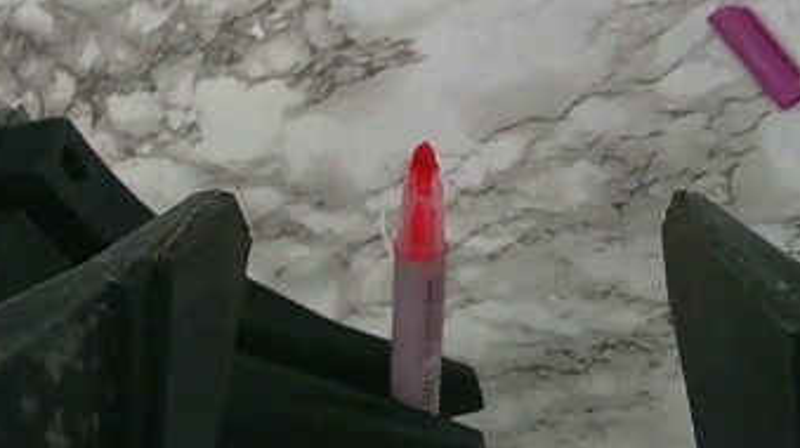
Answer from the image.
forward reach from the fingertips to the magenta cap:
14.6 centimetres.
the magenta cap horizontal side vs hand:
Right.
